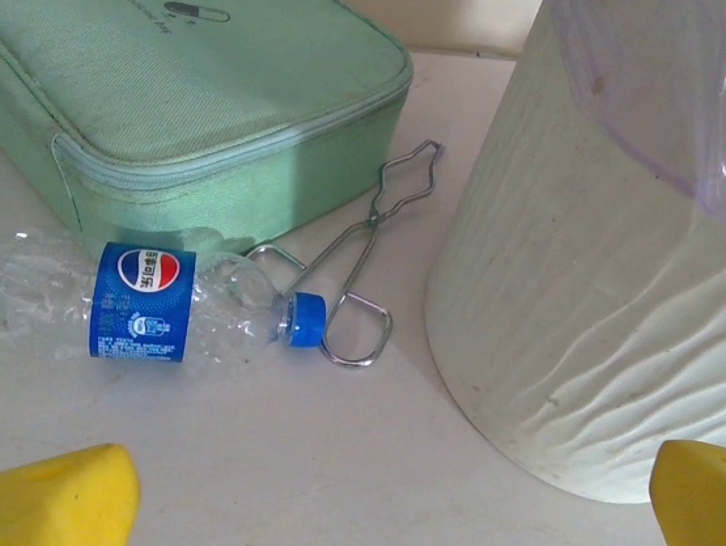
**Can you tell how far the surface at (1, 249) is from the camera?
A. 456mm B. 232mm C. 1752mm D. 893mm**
B

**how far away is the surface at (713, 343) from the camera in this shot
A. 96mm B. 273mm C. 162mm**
C

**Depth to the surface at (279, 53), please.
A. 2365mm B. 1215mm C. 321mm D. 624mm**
C

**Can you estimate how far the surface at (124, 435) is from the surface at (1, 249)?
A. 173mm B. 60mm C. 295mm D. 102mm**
D

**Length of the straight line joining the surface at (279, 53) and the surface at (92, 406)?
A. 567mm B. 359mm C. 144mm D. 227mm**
D

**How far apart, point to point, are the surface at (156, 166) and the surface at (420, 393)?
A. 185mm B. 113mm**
A

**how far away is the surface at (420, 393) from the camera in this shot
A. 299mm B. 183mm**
A

